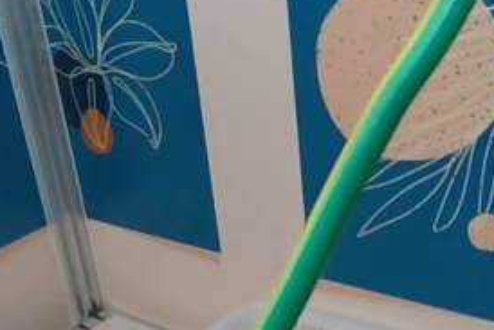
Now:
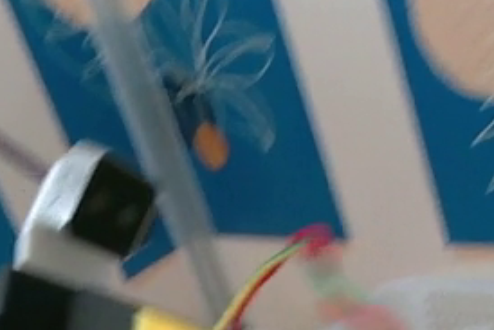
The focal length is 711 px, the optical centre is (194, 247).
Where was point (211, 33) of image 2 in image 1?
[113, 25]
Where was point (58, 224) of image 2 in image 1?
moved
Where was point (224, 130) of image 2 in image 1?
[112, 120]
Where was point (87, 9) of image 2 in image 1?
out of view
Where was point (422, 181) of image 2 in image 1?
[298, 214]
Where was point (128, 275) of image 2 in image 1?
out of view
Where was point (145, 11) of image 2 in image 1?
out of view
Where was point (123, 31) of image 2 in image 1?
out of view
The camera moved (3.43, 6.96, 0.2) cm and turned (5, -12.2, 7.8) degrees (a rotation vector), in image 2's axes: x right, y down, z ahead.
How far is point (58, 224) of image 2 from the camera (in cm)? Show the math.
Match in image 1: it moved, so can't triangulate
Depth ≈ 30.1 cm
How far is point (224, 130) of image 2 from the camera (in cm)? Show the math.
Match in image 1: (112, 120)
Lens distortion: small
Without the rotation = (112, 120) rotated by (-5, 12.2, -7.8) degrees = (252, 185)
Shift in y = 185 − 130 = 55 px
Pixels from centre = 185 − 247 = -62 px
Depth = (focal length × move down − pixels from centre × move ahead) / shift = (711 × 6.96 − (-62) × 0.2) / 55 = (4948.56 − (-12.4)) / 55 = 4960.96 / 55 = 90.2 cm
